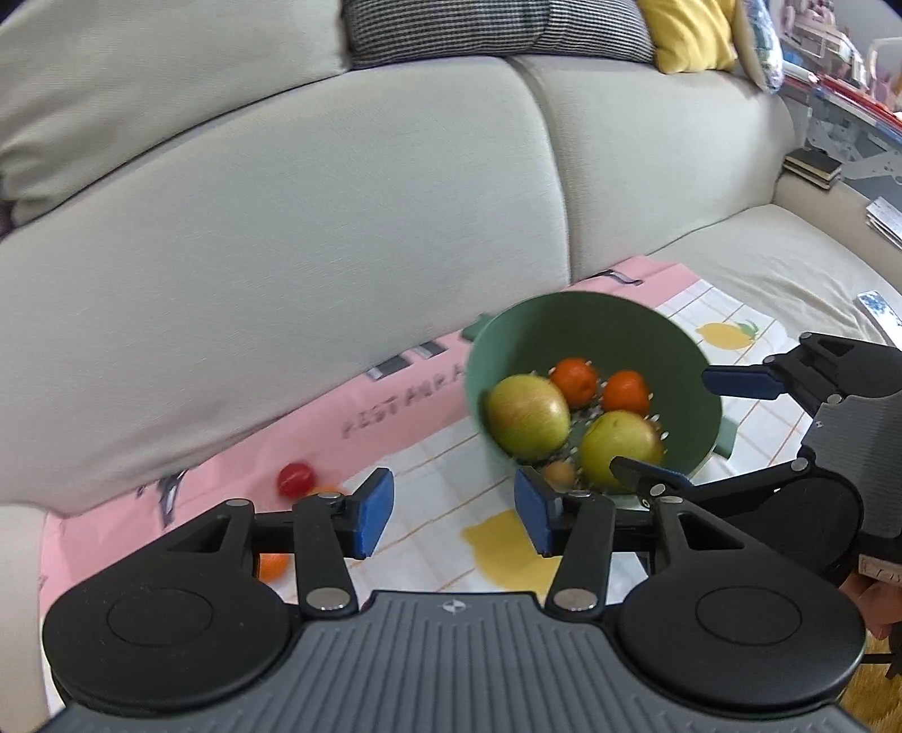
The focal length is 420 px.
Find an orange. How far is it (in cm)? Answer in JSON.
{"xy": [574, 375], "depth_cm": 34.4}
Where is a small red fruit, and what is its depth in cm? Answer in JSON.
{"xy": [296, 482], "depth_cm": 31.6}
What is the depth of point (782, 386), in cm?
16.6
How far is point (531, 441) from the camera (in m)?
0.303
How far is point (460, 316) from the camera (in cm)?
46.7
